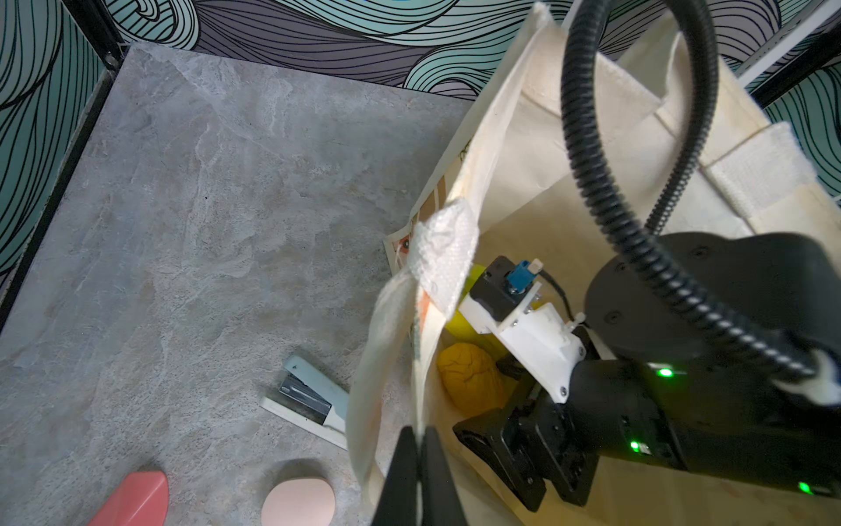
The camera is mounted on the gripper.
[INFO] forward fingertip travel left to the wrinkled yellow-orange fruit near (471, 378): 16.2 centimetres
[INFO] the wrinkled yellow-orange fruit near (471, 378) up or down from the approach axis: down
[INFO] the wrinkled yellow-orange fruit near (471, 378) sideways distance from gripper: right by 6.2 centimetres
